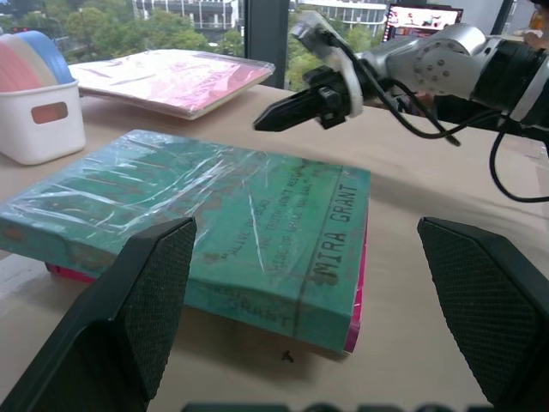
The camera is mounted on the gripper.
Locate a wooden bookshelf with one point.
not in view
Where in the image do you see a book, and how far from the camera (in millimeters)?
(214, 223), 215 mm
